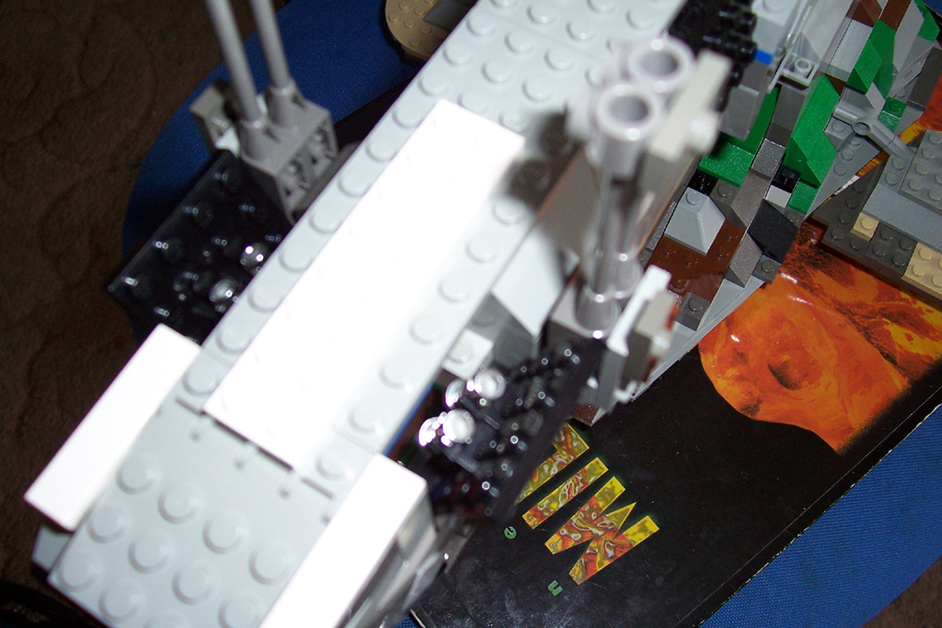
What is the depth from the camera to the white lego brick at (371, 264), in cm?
13.6
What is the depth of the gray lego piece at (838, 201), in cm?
35.5
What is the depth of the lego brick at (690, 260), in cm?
30.8
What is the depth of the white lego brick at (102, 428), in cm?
13.8
